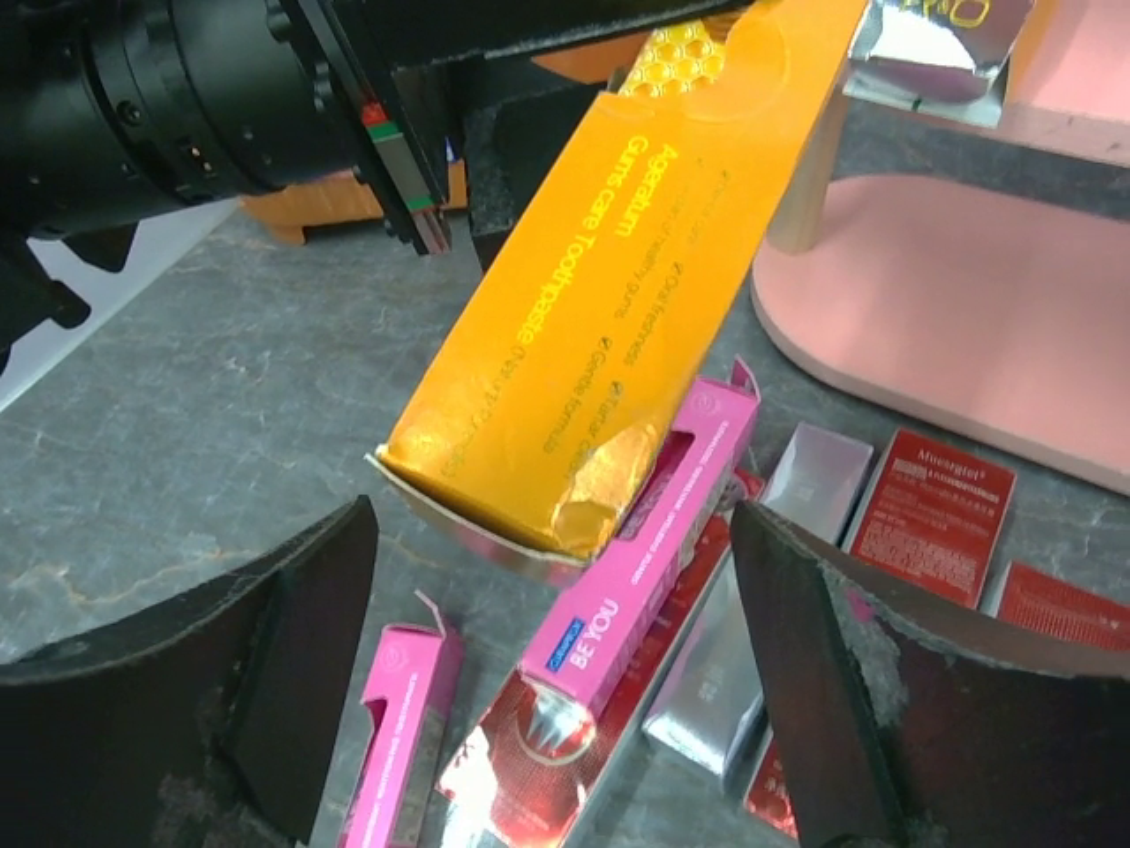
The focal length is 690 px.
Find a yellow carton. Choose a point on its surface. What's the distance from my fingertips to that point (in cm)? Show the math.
Where the fingertips would meet: pixel (553, 522), depth ≈ 14.9 cm
Yellow carton: pixel (527, 437), depth ≈ 10.3 cm
Ahead = object depth − fingertip depth = 10.3 − 14.9 = -4.6 cm
Right of the fingertips ≈ -0.3 cm
Down from the fingertips ≈ -1.9 cm
Distance = √(ahead² + right² + down²) = √((-4.6)² + (-0.3)² + (-1.9)²) = 5.0 cm
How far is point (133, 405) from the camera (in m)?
0.474
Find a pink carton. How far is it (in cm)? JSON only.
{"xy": [574, 661], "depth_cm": 26.4}
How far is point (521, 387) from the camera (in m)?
0.106
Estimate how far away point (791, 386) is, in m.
0.413
